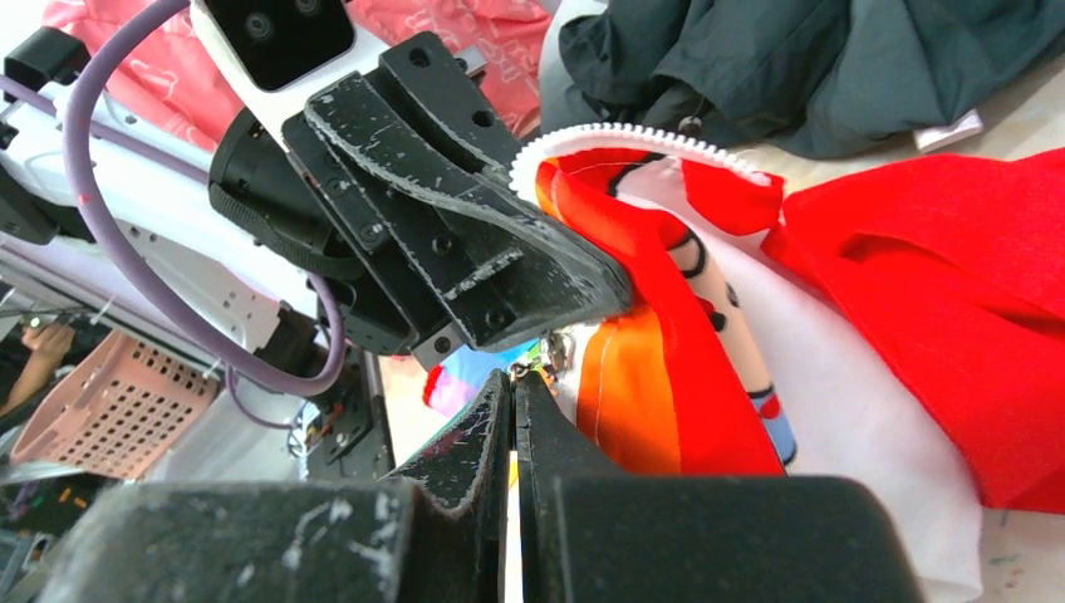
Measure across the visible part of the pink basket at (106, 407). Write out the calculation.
True size ≈ 19.7 cm
Edge pixels: (69, 375), (158, 460)
Size in pixels = √((158 − 69)² + (460 − 375)²) = 123 px
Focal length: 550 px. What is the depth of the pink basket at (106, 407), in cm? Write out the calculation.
Depth = focal length × true size / size in pixels = 550 × 19.7 / 123 = 88.1 cm
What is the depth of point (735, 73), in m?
0.359
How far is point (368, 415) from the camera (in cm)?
58.3
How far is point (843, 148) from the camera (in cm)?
36.5
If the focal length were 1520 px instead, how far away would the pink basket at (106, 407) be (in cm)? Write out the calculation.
Depth = focal length × true size / size in pixels = 1520 × 19.7 / 123 = 243.4 cm
